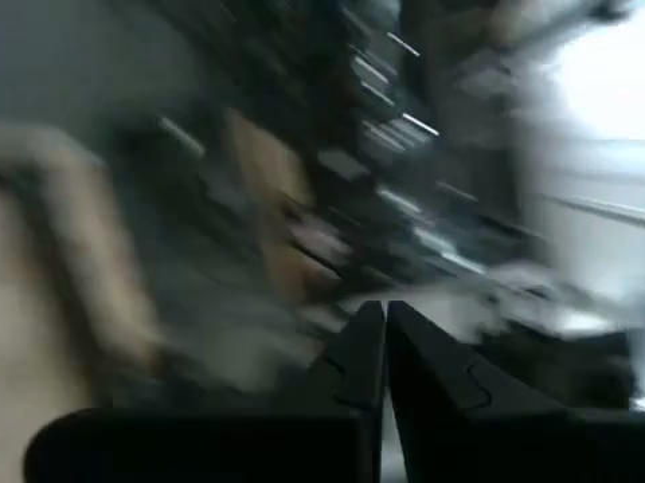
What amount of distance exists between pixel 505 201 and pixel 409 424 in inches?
181.12

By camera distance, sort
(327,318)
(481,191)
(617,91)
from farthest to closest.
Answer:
(481,191) → (617,91) → (327,318)

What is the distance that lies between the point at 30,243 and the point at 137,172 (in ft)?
5.571

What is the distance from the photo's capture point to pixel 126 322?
0.716m

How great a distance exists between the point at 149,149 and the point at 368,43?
2620 millimetres

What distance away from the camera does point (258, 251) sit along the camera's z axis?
211.7 cm

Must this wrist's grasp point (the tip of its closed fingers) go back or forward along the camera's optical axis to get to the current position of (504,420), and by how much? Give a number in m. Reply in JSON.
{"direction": "back", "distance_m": 0.061}

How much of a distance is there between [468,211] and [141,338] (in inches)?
156.22

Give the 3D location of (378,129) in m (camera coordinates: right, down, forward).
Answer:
(0.531, -1.054, 4.081)

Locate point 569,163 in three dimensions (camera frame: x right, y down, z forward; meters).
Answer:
(1.989, -0.634, 3.371)

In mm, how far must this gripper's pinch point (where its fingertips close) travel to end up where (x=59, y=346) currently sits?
564

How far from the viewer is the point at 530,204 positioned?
389.4cm

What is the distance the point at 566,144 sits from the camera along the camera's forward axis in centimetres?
334.5

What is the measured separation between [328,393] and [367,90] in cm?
424.4

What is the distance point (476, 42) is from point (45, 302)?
4.496 meters

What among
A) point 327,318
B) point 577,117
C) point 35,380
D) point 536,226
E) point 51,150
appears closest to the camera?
point 35,380

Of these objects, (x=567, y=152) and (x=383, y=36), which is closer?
(x=567, y=152)

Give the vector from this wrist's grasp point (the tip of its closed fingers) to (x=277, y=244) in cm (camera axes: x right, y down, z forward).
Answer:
(-23.8, -0.3, 209.0)

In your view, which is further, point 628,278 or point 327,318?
point 628,278

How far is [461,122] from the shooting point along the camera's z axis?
4.211 metres

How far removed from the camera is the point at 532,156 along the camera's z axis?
3.779 m

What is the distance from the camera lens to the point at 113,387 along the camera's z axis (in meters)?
0.624

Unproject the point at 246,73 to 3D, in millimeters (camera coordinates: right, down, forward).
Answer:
(-651, -1463, 3837)

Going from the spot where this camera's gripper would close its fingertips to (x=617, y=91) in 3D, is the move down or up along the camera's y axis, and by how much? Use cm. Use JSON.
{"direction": "up", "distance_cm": 101.1}

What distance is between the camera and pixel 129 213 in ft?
6.620

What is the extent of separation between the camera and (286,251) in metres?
2.274

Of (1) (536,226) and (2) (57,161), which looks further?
(1) (536,226)
